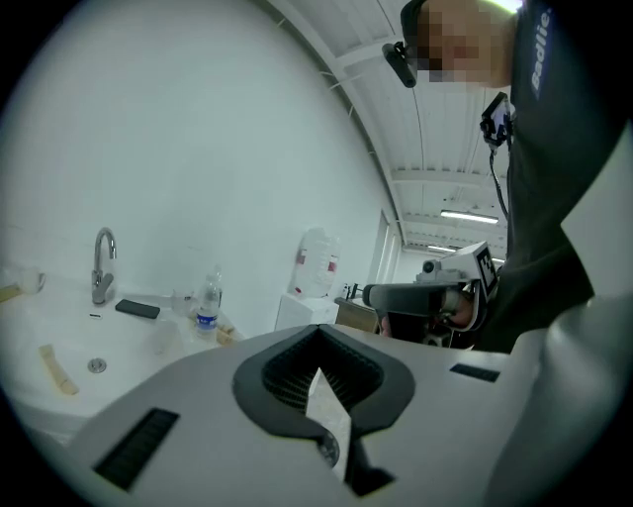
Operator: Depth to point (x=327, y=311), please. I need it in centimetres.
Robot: Maybe 90.9 centimetres.
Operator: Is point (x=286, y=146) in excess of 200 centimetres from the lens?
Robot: No
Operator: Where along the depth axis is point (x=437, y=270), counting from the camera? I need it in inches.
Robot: Depth: 7.1 inches.
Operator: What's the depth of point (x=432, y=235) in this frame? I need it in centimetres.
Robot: 409.5 centimetres.
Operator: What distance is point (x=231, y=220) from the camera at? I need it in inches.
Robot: 25.3 inches.
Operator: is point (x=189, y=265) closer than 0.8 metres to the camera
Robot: Yes
